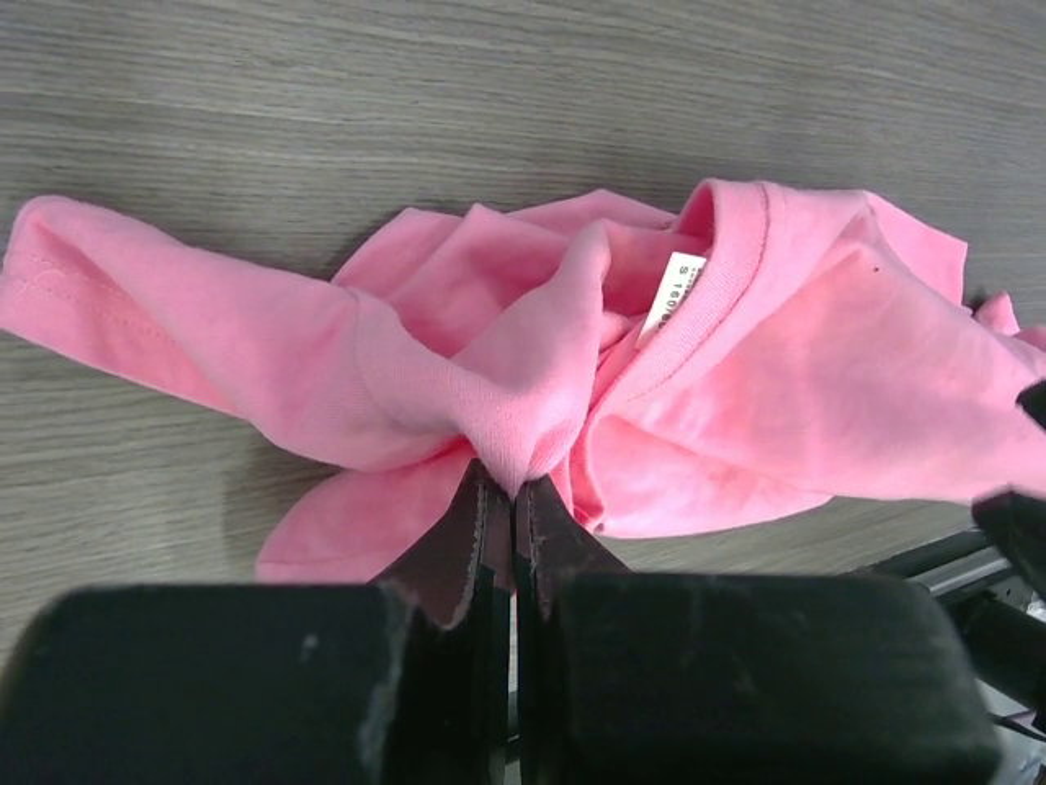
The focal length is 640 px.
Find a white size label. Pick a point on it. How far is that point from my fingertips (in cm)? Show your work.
Where the fingertips would meet: pixel (510, 474), depth ~ 14.9 cm
White size label: pixel (683, 269), depth ~ 18.1 cm
Forward = object depth - fingertip depth = 18.1 - 14.9 = 3.2 cm
Right of the fingertips ~ 4.8 cm
Down from the fingertips ~ -5.4 cm
Straight-line distance = sqrt(forward**2 + right**2 + down**2) = sqrt(3.2**2 + 4.8**2 + (-5.4)**2) = 7.9 cm
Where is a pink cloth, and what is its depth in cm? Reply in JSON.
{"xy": [822, 367], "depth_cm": 25.0}
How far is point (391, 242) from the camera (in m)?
0.20
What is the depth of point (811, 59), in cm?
27.3
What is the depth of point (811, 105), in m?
0.28
